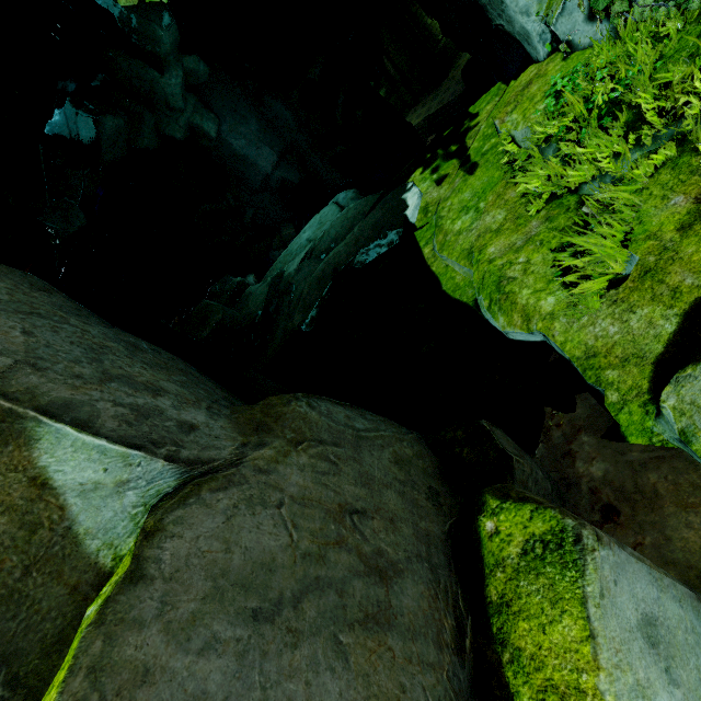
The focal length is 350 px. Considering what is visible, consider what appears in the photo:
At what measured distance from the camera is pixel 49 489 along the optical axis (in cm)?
142

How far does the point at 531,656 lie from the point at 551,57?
20.5ft

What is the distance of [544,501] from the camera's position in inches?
68.5

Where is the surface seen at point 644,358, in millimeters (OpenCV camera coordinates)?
(2276, 64, 2713)

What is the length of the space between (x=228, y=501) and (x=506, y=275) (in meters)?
3.84

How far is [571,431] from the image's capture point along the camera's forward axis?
3123 mm

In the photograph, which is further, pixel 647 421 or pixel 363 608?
pixel 647 421

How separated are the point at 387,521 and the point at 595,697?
1.05 meters

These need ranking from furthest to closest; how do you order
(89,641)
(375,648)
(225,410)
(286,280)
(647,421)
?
(286,280) → (647,421) → (225,410) → (375,648) → (89,641)

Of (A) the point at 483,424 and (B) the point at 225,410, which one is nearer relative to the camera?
(B) the point at 225,410

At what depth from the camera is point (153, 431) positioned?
5.50 feet

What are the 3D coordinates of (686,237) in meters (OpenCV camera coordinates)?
(2.61, -0.88, 2.73)

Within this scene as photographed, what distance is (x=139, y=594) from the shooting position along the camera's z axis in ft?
3.84

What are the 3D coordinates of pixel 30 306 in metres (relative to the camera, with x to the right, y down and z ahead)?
(-1.85, -0.26, 2.02)

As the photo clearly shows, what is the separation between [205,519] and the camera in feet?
4.83

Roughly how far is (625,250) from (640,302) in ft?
2.25

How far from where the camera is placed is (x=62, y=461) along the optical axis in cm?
145

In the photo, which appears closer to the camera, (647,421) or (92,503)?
(92,503)

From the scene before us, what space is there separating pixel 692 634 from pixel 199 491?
7.30 ft

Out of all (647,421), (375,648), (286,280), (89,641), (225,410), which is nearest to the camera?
(89,641)

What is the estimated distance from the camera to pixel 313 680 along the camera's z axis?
1.20 metres

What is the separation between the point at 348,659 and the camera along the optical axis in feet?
4.30

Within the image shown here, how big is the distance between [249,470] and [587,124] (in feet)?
15.0
